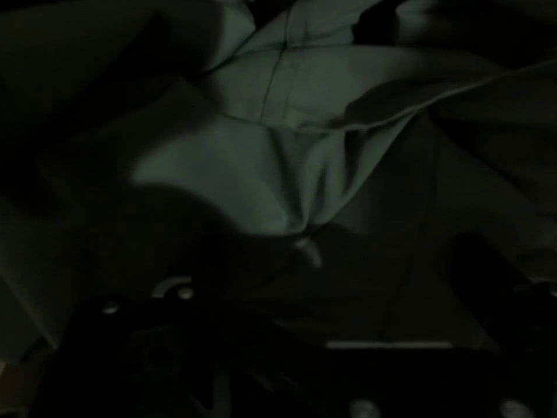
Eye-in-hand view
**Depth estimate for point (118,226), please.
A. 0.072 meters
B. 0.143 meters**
B. 0.143 meters

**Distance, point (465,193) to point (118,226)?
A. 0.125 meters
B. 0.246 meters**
A. 0.125 meters

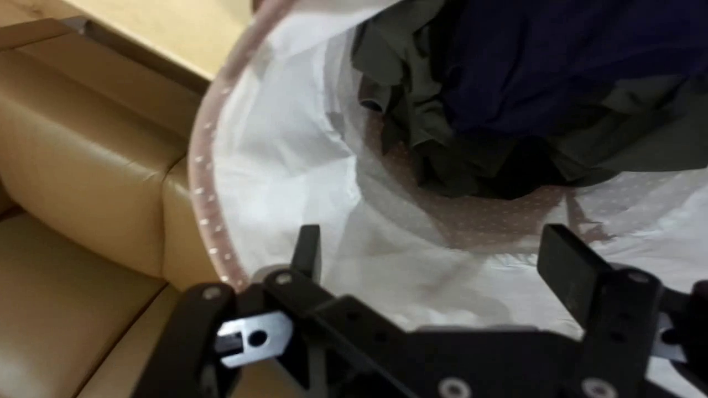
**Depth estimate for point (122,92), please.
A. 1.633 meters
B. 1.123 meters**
B. 1.123 meters

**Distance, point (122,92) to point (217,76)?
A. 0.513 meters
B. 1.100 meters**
B. 1.100 meters

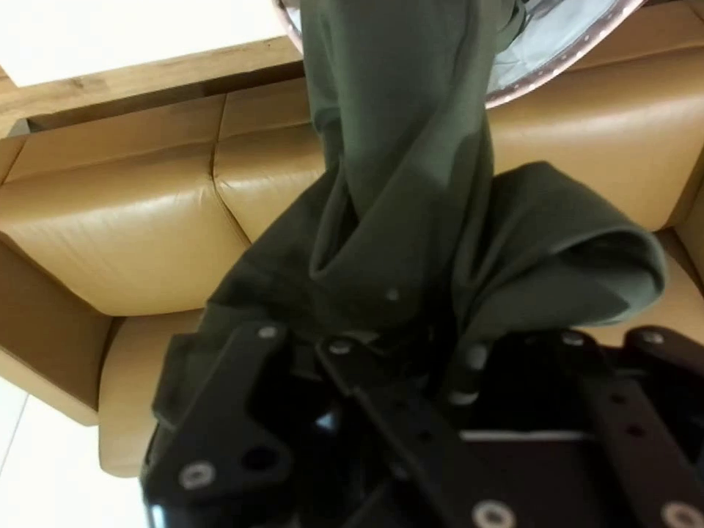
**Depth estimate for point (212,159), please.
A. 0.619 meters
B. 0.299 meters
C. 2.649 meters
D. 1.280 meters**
D. 1.280 meters

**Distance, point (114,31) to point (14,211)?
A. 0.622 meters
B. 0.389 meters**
A. 0.622 meters

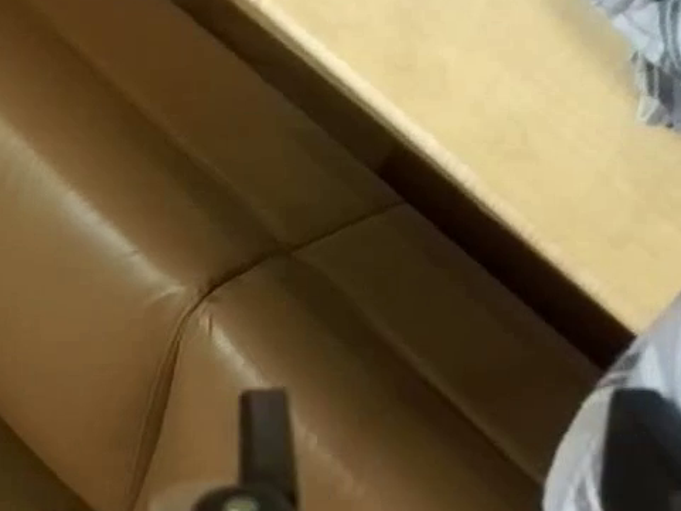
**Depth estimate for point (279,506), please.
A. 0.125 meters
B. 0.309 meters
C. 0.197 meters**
A. 0.125 meters

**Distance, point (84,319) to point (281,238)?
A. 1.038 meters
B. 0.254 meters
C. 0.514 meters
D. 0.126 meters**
B. 0.254 meters

